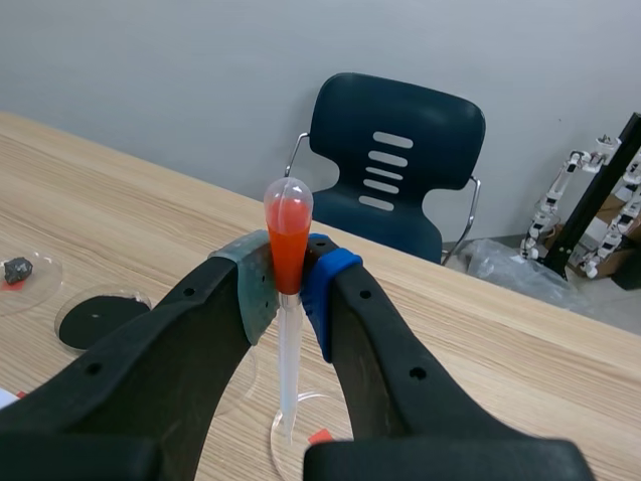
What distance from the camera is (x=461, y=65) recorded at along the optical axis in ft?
3.78

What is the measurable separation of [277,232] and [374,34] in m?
1.10

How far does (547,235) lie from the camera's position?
1703 millimetres

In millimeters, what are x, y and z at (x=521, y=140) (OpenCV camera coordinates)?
(728, -363, 1403)

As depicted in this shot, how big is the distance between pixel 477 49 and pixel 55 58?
3.617 feet

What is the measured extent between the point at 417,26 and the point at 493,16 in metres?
0.23

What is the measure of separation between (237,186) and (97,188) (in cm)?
66.7

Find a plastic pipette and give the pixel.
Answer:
(288, 362)

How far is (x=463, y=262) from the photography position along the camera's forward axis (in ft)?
5.61

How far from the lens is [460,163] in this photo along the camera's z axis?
999 mm

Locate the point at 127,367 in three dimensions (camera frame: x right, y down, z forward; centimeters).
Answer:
(-3.0, 2.0, 6.1)

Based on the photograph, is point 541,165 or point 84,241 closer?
point 84,241

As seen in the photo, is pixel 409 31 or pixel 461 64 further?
pixel 461 64

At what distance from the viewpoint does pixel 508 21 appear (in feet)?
3.58

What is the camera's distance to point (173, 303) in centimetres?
7.9

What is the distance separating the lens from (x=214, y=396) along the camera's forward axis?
8.9cm

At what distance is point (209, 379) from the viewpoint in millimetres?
85
